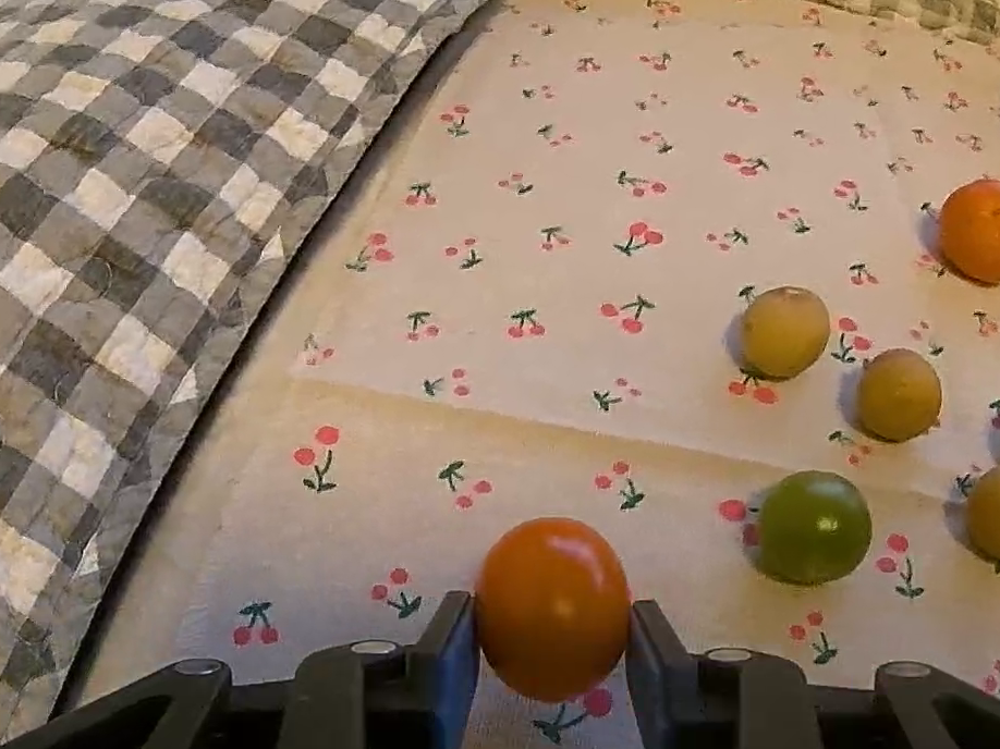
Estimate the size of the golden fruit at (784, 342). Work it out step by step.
Actual size: about 2.6 cm
Opposite edges: (784, 286), (784, 378)
Size in pixels = 378 - 286 = 92 px
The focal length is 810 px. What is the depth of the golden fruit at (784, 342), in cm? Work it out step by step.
Depth = focal length * actual size / size in pixels = 810 * 2.6 / 92 = 22.9 cm
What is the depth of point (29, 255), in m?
0.165
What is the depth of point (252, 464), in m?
0.198
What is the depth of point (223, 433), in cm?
20.3
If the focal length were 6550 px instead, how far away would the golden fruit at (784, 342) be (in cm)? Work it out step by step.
Depth = focal length * actual size / size in pixels = 6550 * 2.6 / 92 = 185.1 cm
